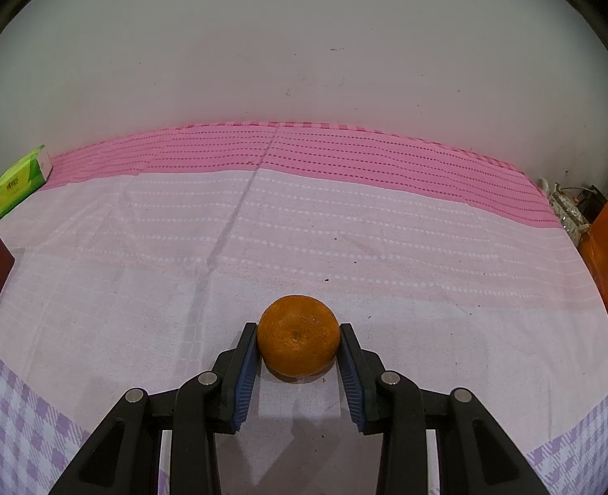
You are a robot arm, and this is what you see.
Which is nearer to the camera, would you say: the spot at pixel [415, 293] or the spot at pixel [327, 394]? The spot at pixel [327, 394] is nearer the lens.
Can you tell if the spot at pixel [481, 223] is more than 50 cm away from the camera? No.
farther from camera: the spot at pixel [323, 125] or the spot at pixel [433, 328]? That would be the spot at pixel [323, 125].
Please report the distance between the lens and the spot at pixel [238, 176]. Around 22.9 cm.
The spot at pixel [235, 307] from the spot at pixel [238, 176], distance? Best guess: 14.2 cm.
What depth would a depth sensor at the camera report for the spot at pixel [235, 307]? About 13.2 cm from the camera.
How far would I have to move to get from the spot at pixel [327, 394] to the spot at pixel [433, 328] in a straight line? They're about 7.5 cm apart.
